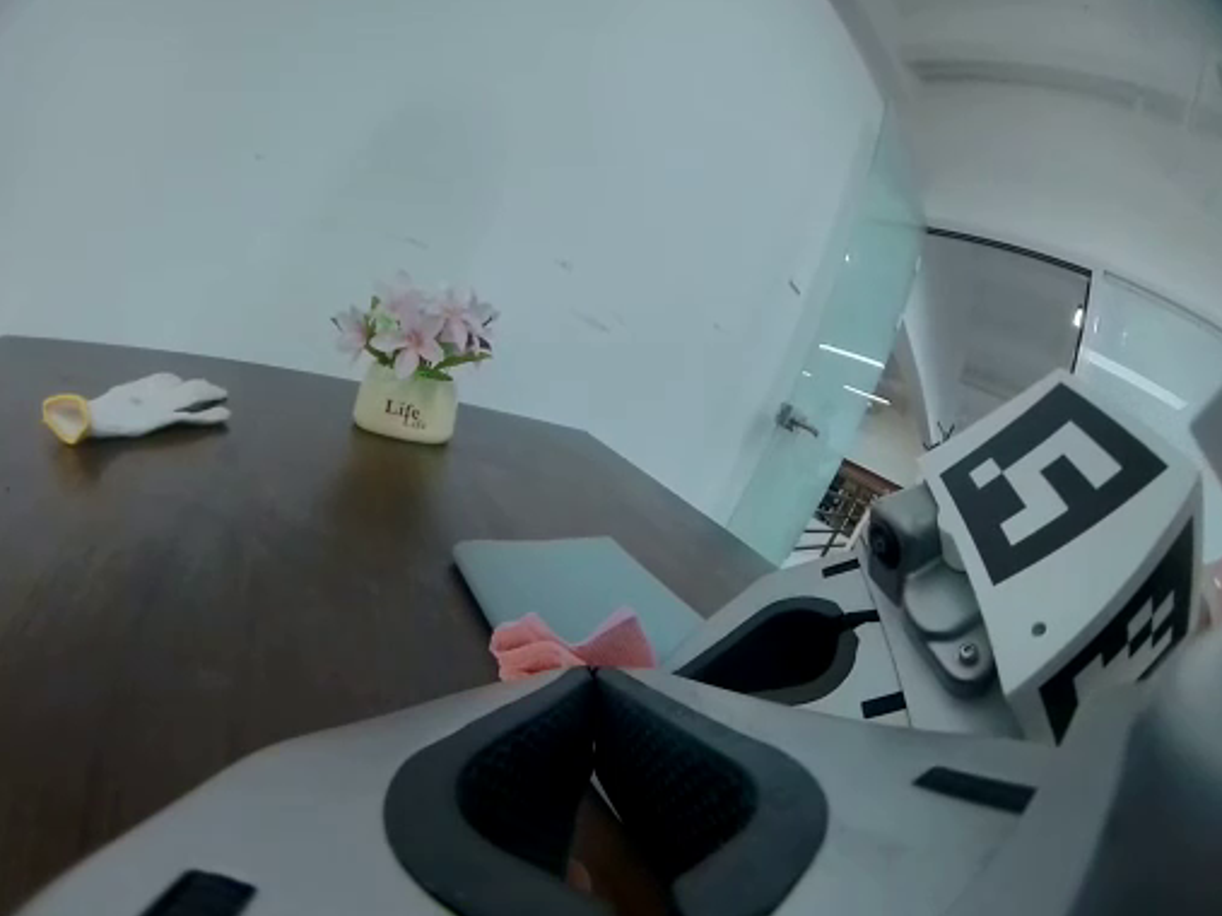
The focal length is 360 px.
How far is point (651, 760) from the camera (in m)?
0.076
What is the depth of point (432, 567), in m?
0.239
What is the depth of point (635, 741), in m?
0.083
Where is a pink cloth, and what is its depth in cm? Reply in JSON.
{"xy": [526, 649], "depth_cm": 13.2}
